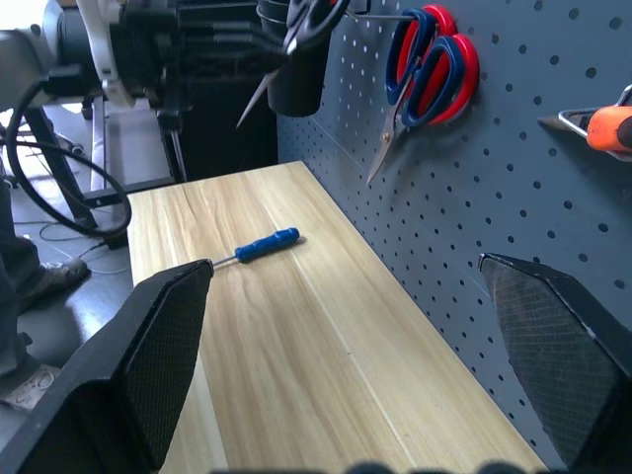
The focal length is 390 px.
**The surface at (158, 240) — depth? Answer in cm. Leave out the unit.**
50.4

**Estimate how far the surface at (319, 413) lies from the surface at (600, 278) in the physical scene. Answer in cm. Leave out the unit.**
23.7

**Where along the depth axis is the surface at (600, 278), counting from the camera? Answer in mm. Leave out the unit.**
226

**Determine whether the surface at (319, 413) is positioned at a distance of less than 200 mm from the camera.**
No.

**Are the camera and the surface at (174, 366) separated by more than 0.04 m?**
Yes.

